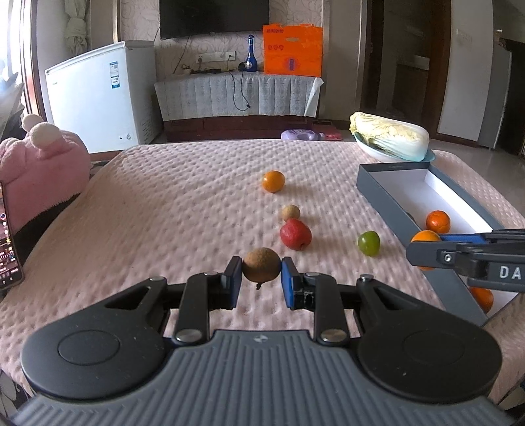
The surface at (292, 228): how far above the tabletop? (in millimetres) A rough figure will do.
About 25 millimeters
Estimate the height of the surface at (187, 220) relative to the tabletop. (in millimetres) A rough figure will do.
About 0 millimeters
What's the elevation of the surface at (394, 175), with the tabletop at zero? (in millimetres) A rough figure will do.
About 21 millimeters
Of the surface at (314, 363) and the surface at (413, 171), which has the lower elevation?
The surface at (413, 171)
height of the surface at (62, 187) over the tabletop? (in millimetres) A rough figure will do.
About 49 millimeters
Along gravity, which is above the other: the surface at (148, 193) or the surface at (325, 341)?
The surface at (325, 341)
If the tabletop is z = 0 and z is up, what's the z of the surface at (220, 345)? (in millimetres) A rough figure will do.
About 144 millimeters
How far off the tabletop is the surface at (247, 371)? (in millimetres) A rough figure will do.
About 147 millimeters
